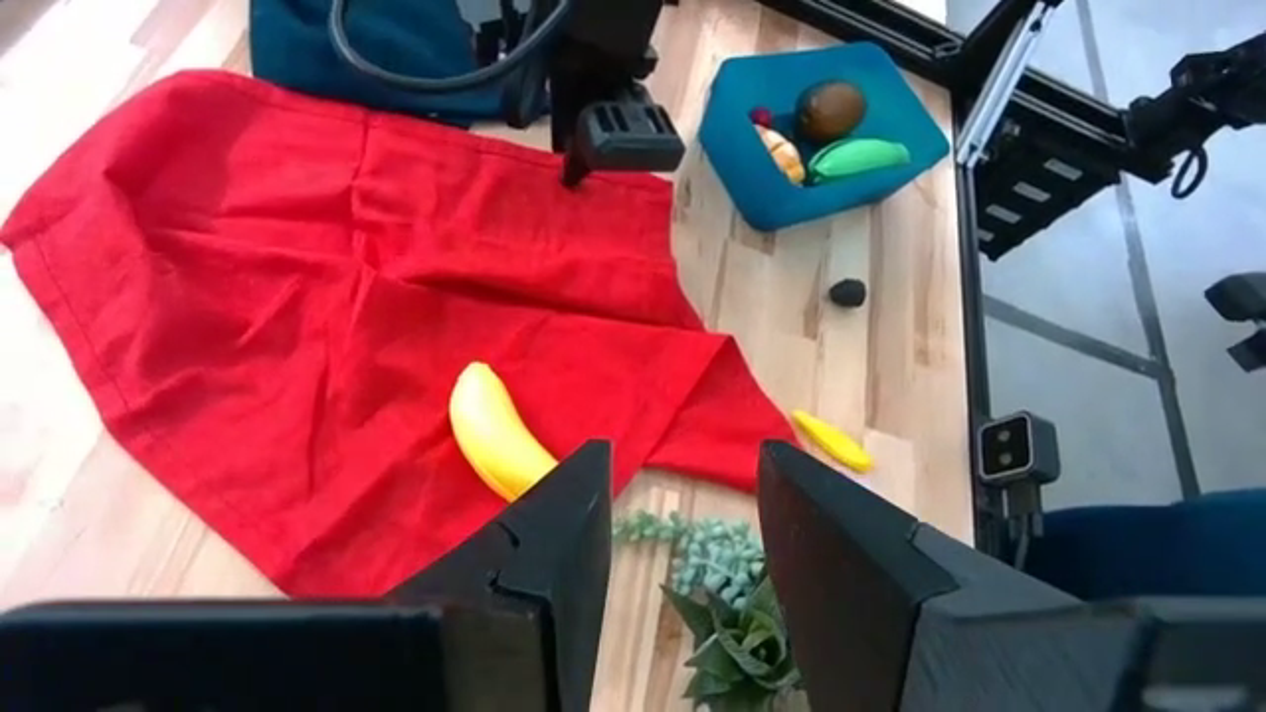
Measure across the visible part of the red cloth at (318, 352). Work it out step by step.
Actual size: about 38.1 cm
Opposite edges: (125, 448), (664, 183)
Size in the image = sqrt((664 - 125)^2 + (448 - 183)^2) = 601 px
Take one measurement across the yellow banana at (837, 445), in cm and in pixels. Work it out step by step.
Actual size: about 6.6 cm
Opposite edges: (792, 411), (868, 468)
Size in the image = sqrt((868 - 792)^2 + (468 - 411)^2) = 95 px
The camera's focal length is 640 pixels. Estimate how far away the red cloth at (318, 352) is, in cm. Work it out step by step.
Distance from the camera = focal length * actual size / size in the image = 640 * 38.1 / 601 = 40.6 cm
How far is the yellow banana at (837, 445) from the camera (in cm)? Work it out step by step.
Distance from the camera = focal length * actual size / size in the image = 640 * 6.6 / 95 = 44.5 cm
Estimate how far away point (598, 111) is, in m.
0.354
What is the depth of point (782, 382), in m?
0.466
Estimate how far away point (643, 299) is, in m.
0.439
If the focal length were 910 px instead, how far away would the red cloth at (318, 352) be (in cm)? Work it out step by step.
Distance from the camera = focal length * actual size / size in the image = 910 * 38.1 / 601 = 57.7 cm
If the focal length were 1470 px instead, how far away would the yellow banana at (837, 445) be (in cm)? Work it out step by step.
Distance from the camera = focal length * actual size / size in the image = 1470 * 6.6 / 95 = 102.1 cm
